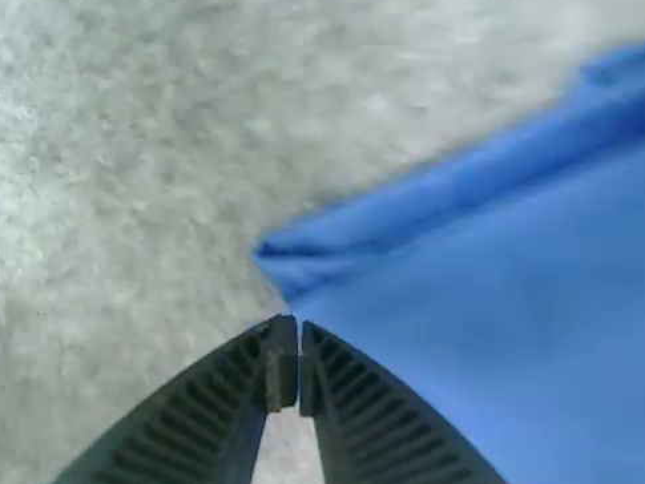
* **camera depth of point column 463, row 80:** 14.1 cm
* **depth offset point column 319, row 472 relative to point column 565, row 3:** 5.8 cm
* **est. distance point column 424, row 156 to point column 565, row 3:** 4.6 cm
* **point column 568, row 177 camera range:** 14.0 cm
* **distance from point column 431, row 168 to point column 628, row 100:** 4.7 cm
